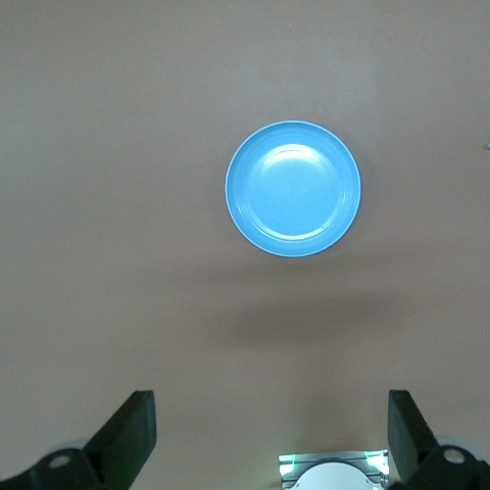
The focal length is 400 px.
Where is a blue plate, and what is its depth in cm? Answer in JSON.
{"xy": [293, 179], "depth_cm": 59.1}
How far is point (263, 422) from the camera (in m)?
0.688
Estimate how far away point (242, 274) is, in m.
0.630
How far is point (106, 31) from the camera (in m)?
0.552
